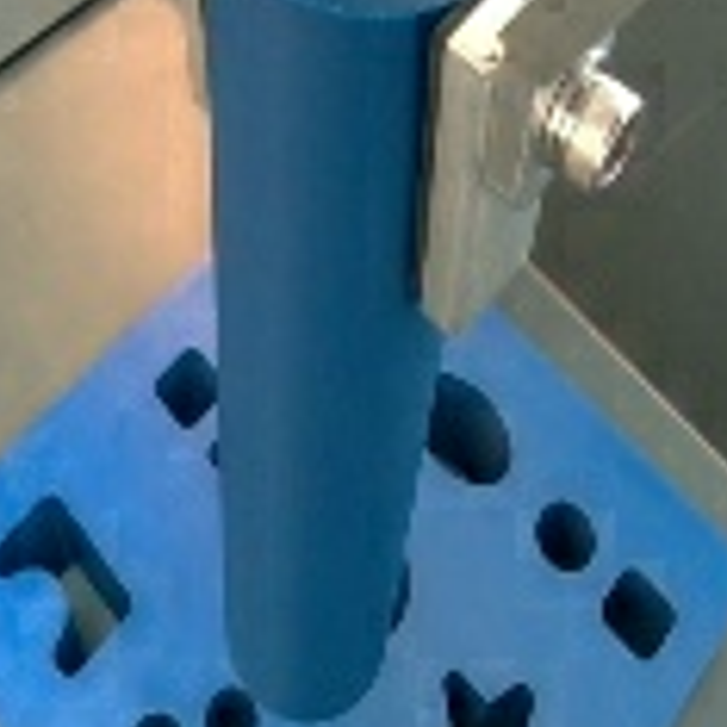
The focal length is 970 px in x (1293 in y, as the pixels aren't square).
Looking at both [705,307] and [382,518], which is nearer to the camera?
[382,518]

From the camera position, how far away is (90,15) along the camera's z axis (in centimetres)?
53.6

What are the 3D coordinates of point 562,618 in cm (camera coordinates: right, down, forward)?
(7.1, 6.9, 35.7)

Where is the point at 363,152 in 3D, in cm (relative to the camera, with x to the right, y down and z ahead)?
(0.0, -2.0, 12.0)

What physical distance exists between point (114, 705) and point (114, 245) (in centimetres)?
19.8

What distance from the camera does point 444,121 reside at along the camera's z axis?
0.382 ft

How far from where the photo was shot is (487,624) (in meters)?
0.353

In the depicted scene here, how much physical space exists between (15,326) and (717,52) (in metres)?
0.318

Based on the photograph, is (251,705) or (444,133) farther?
(251,705)

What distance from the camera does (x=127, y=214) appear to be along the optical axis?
1.574 feet

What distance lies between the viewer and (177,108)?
51.2cm

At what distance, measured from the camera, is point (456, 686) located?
352 millimetres

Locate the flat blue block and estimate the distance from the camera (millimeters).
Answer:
[146, 593], 347 millimeters

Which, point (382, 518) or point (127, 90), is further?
point (127, 90)

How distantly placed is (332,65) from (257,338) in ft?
0.138

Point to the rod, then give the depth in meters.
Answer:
[320,375], 0.145 meters

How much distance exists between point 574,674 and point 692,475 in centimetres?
12.8

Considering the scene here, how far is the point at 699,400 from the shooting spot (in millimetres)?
448

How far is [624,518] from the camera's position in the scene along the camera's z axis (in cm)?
37.6
